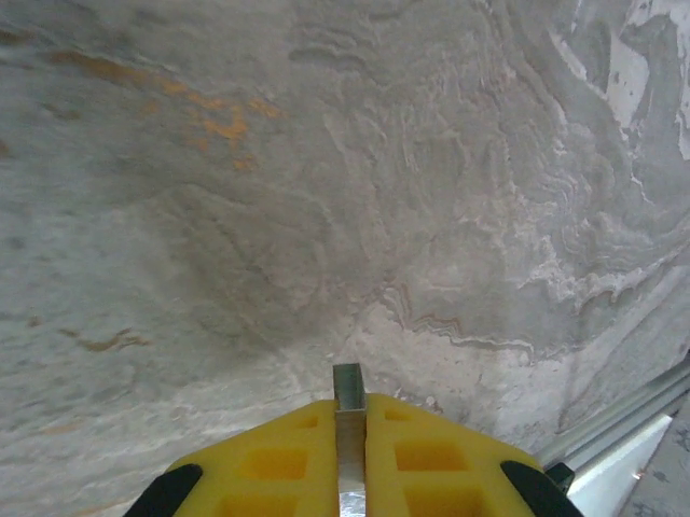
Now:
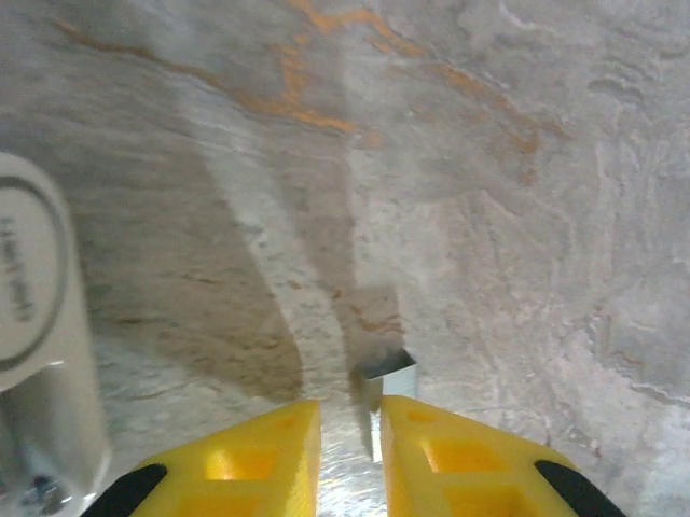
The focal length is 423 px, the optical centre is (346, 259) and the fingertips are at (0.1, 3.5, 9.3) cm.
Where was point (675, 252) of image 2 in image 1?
[459, 213]
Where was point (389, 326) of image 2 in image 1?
[124, 341]
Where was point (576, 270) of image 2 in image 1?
[346, 248]
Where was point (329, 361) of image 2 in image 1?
[57, 390]
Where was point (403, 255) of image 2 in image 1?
[109, 267]
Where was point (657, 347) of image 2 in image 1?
[468, 303]
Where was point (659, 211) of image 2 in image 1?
[426, 176]
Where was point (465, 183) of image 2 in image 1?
[161, 180]
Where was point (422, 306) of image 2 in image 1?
[159, 314]
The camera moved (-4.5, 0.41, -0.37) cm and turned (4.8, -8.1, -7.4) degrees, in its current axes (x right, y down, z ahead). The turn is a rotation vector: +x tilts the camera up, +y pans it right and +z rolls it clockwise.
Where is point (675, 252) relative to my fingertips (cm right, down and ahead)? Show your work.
In image 1: (459, 213)
Lens distortion: small
With the camera's turn undone = (459, 213) rotated by (-4.8, 8.1, 7.4) degrees = (528, 267)
Parallax in x = 528 - 675 = -147 px
Pixels from centre = 528 - 346 = 182 px
Depth = (focal length × move right - pixels from centre × move ahead) / parallax = (423 × (-4.5) - 182 × (-0.37)) / (-147) = (-1903.5 - (-67.34)) / (-147) = -1836.16 / (-147) = 12.5 cm
Right of the camera ≈ 9.9 cm
Down from the camera ≈ -0.2 cm
Offset = (right, down, depth) - fingertips = (9.9, -0.2, 12.5) - (0.1, 3.5, 9.3) = (9.8, -3.7, 3.2) cm
If I closed now, would that point be between the fingertips? no
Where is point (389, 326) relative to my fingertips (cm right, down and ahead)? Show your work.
In image 1: (124, 341)
Lens distortion: small
With the camera's turn undone = (124, 341) rotated by (-4.8, 8.1, 7.4) degrees = (182, 348)
Parallax in x = 182 - 389 = -207 px
Pixels from centre = 182 - 346 = -164 px
Depth = (focal length × move right - pixels from centre × move ahead) / parallax = (423 × (-4.5) - (-164) × (-0.37)) / (-207) = (-1903.5 - 60.68) / (-207) = -1964.18 / (-207) = 9.5 cm
Right of the camera = (x - centre x) × depth / focal length = (389 - 346) × 9.5 / 423 = 1.0 cm
Down from the camera = (y - centre y) × depth / focal length = (326 - 259) × 9.5 / 423 = 1.5 cm
Offset = (right, down, depth) - fingertips = (1.0, 1.5, 9.5) - (0.1, 3.5, 9.3) = (0.9, -2.0, 0.2) cm
If I closed now, would that point be between the fingertips? maybe
